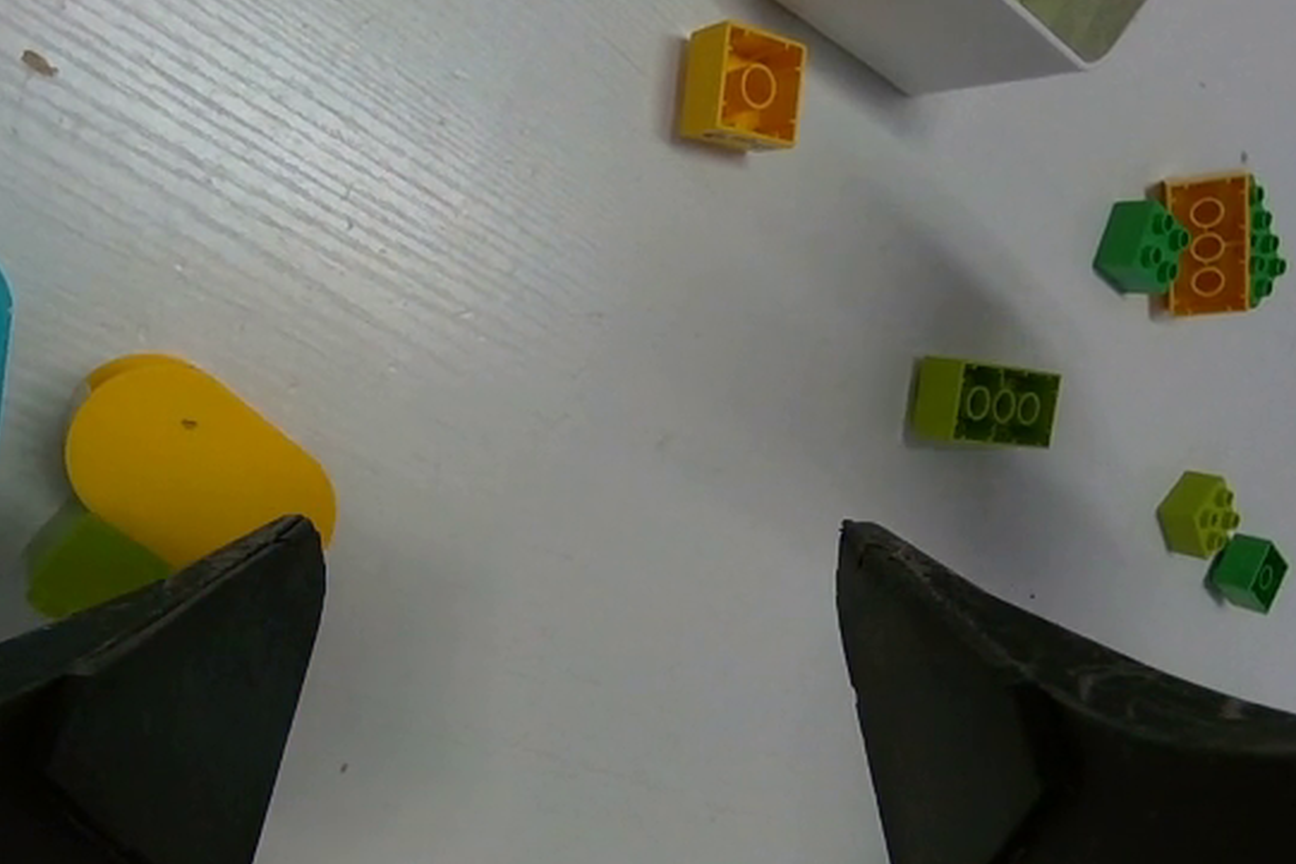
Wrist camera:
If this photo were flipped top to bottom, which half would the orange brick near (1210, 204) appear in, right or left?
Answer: Right
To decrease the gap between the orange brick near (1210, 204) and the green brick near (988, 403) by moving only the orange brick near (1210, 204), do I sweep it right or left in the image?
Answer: Left
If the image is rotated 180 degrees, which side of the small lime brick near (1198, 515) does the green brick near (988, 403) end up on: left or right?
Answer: Right
